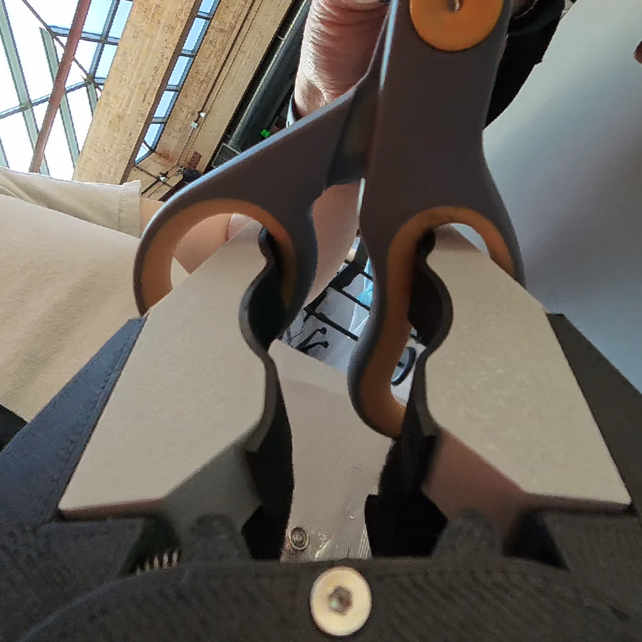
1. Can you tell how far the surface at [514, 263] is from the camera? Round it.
About 4 in.
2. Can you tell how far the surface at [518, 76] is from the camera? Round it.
About 7 in.
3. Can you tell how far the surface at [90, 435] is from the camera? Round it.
About 3 in.
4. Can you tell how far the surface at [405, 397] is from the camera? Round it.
About 10 in.
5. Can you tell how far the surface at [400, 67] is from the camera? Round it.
About 4 in.
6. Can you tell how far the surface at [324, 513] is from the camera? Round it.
About 10 in.
